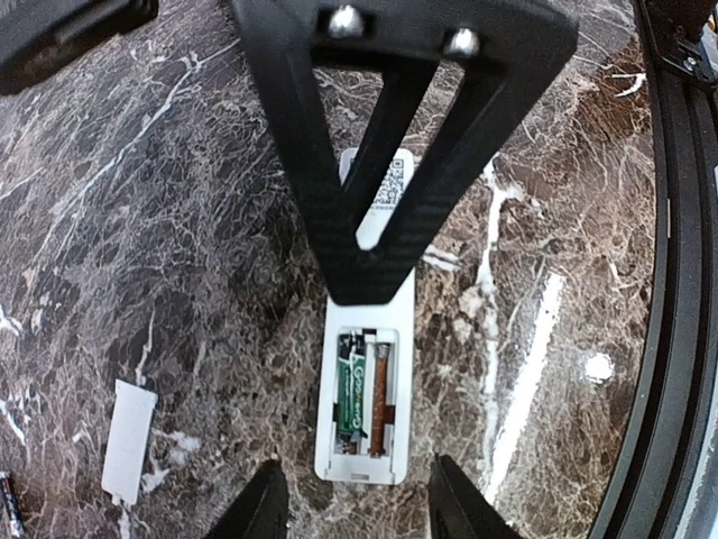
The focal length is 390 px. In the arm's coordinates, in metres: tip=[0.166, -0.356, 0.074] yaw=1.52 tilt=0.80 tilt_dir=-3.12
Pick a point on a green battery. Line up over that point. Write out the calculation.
Green battery: pixel (353, 387)
Spot straight below the gripper: (366, 457)
Offset right in the image: about -0.004 m
Offset up in the image: about 0.028 m
Image right, in the arm's axes = (cos(yaw), sin(yaw)) = (cos(1.52), sin(1.52)) = (0.051, 0.999)
Image up, in the arm's axes = (-sin(yaw), cos(yaw)) = (-0.999, 0.051)
Move = offset right * image right + offset up * image up = -0.004 * (0.051, 0.999) + 0.028 * (-0.999, 0.051) = (-0.028, -0.003) m
Target = tip + move = (0.166, -0.356) + (-0.028, -0.003) = (0.138, -0.359) m
Length of the move = sqrt((-0.028)^2 + (-0.003)^2) = 0.028 m
Already lined up (within 0.02 m)? 0.028 >= 0.02, so no
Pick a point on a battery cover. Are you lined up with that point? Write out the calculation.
Battery cover: pixel (129, 438)
Spot straight below the gripper: (366, 457)
Offset right in the image: about -0.119 m
Offset up in the image: about -0.002 m
Image right, in the arm's axes = (cos(yaw), sin(yaw)) = (cos(1.52), sin(1.52)) = (0.051, 0.999)
Image up, in the arm's axes = (-sin(yaw), cos(yaw)) = (-0.999, 0.051)
Move = offset right * image right + offset up * image up = -0.119 * (0.051, 0.999) + (-0.002) * (-0.999, 0.051) = (-0.004, -0.119) m
Target = tip + move = (0.166, -0.356) + (-0.004, -0.119) = (0.162, -0.475) m
Length of the move = sqrt((-0.004)^2 + (-0.119)^2) = 0.119 m
Lined up (within 0.02 m)? 0.119 >= 0.02, so no
